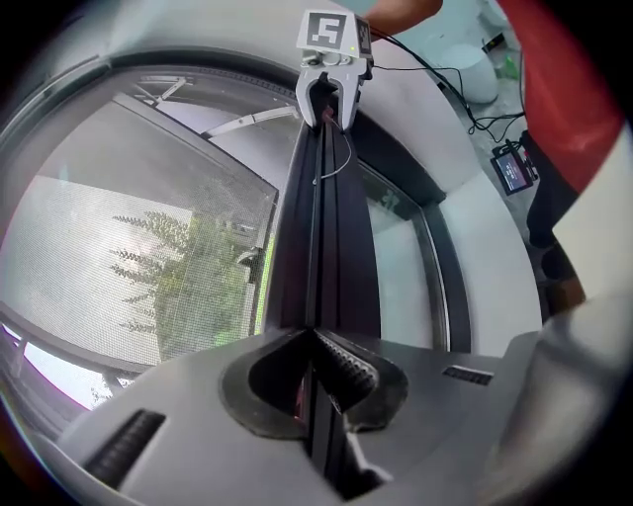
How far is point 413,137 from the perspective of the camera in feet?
1.24

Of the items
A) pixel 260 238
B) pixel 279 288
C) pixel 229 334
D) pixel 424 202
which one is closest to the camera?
pixel 279 288

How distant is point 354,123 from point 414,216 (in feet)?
1.80

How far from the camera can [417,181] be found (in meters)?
0.53

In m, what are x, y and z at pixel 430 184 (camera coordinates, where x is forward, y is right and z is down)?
(0.531, 0.507, -0.302)

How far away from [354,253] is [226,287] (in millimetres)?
401

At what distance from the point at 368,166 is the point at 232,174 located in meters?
0.50

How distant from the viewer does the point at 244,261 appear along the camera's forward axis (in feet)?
1.46

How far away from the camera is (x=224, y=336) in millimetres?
349

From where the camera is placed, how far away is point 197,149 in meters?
0.37

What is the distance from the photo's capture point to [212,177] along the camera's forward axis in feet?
1.39

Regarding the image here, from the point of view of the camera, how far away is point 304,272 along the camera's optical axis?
124 mm

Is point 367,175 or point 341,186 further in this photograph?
point 367,175

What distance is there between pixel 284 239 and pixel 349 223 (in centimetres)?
7.1

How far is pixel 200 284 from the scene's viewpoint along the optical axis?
1.128 feet

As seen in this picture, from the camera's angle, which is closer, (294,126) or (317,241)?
(317,241)

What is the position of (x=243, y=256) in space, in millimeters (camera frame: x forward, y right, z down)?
(448, -227, 12)

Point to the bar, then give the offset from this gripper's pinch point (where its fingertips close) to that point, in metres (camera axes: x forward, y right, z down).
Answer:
[325,247], offset (0.024, 0.001, -0.058)
